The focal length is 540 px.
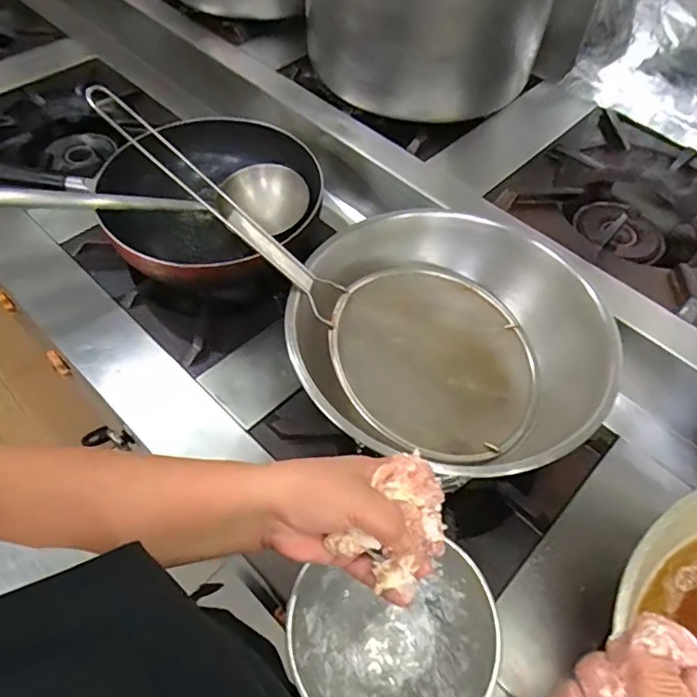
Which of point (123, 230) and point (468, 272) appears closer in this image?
point (468, 272)

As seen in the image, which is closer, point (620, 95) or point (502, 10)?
point (502, 10)

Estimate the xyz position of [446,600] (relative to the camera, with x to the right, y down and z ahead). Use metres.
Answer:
(0.089, 0.229, 0.495)

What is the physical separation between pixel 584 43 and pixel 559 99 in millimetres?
94

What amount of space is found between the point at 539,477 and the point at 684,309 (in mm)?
246

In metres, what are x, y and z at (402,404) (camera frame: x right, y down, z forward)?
(0.059, 0.061, 0.590)

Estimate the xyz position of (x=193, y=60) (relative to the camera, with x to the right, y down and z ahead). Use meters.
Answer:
(-0.269, -0.500, 0.943)

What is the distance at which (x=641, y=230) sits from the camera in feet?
2.436

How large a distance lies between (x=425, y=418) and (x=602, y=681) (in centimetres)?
31.8

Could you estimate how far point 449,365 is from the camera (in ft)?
2.066

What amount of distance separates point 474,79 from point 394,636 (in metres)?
0.693

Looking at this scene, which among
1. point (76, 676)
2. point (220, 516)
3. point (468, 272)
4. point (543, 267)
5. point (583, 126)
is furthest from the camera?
point (583, 126)

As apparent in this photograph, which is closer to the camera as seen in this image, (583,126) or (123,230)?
(123,230)

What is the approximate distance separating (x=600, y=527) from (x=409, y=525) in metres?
0.318

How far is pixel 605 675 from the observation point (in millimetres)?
293

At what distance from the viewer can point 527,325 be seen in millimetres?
589

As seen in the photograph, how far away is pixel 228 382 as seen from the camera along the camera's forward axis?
2.083 feet

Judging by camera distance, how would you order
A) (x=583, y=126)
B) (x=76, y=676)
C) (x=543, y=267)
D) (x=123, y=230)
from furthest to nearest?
(x=583, y=126) → (x=123, y=230) → (x=543, y=267) → (x=76, y=676)

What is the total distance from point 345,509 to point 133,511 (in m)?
0.132

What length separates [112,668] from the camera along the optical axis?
0.206m

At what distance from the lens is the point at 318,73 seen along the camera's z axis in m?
0.777

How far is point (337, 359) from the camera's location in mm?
570

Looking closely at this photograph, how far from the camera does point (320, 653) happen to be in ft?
1.544
